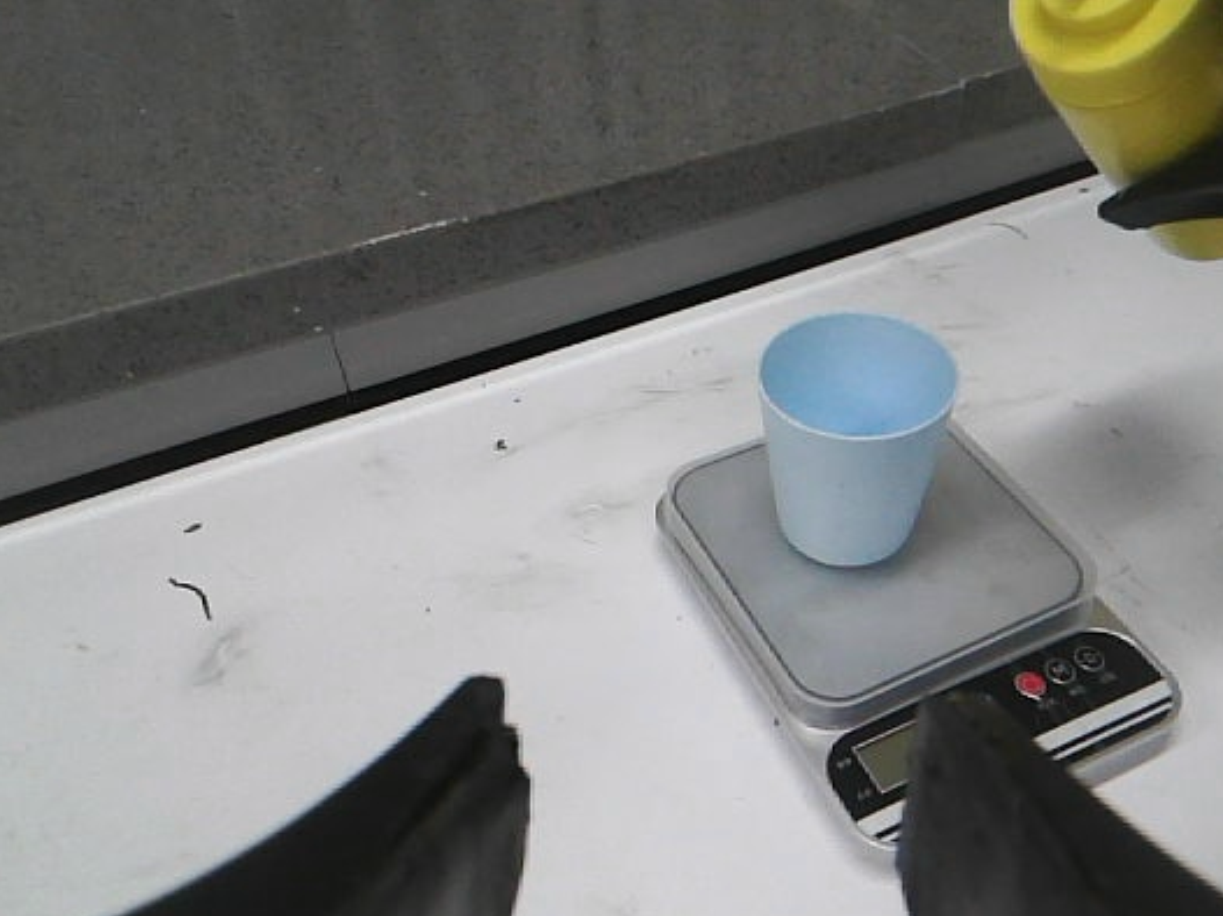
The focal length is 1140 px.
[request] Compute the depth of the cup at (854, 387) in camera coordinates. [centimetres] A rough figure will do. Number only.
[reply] 46
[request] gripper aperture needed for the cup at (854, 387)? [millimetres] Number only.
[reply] 63
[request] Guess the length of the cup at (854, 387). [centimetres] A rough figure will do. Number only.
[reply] 10
